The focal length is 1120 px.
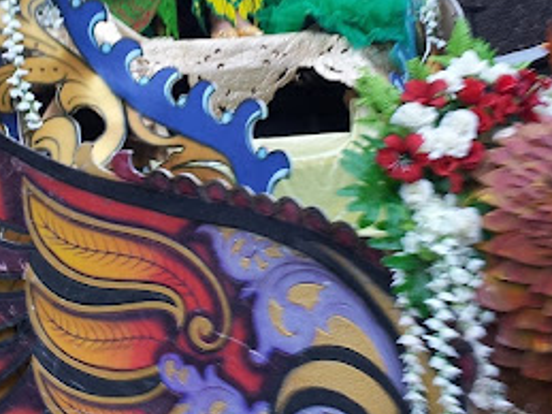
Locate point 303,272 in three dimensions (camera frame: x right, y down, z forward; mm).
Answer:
(69, 163, 2894)

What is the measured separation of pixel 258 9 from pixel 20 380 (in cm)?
211

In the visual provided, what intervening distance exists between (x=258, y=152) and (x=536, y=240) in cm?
130

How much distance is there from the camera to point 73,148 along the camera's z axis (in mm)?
3403

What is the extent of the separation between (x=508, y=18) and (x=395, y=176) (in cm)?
1323

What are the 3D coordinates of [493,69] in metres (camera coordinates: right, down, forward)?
(0.56, -0.36, 2.95)

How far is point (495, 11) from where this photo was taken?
52.1 ft

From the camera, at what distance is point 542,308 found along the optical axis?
2.56 metres

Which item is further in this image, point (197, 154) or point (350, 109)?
point (350, 109)

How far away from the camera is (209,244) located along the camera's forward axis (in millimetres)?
3027

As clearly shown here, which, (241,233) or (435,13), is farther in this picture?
(435,13)

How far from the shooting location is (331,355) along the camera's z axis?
2.86 metres

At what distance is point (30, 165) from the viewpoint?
3333mm

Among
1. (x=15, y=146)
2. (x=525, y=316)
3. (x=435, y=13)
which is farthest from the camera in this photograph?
(x=435, y=13)

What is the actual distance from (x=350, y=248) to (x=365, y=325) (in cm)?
19

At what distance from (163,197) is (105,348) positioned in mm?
474

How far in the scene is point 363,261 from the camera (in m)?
2.80

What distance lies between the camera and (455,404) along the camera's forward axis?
105 inches

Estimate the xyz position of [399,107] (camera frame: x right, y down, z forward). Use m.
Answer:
(0.31, -0.25, 2.84)

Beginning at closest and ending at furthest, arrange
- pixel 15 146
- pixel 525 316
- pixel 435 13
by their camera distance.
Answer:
pixel 525 316, pixel 15 146, pixel 435 13

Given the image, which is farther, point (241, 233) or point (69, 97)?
point (69, 97)

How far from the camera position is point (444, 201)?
274cm

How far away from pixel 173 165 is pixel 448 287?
129 centimetres
